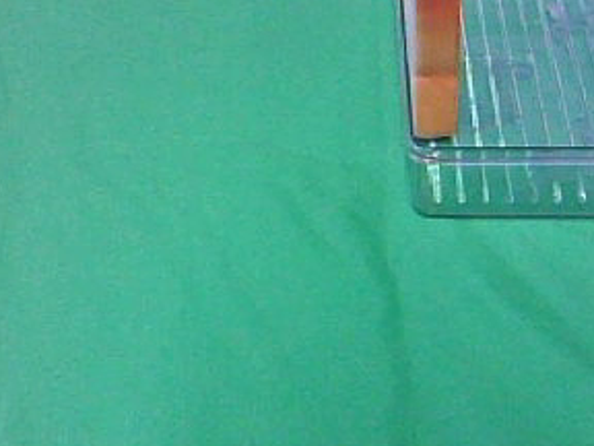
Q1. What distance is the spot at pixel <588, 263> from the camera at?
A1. The spot at pixel <588, 263> sits about 0.443 metres away.

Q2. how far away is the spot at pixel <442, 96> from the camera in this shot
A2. It's 0.461 metres away.

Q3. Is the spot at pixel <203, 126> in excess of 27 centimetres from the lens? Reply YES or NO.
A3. YES

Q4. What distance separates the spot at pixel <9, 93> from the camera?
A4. Estimated at 0.512 metres.

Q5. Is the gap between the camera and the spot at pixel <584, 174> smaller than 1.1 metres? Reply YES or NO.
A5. YES

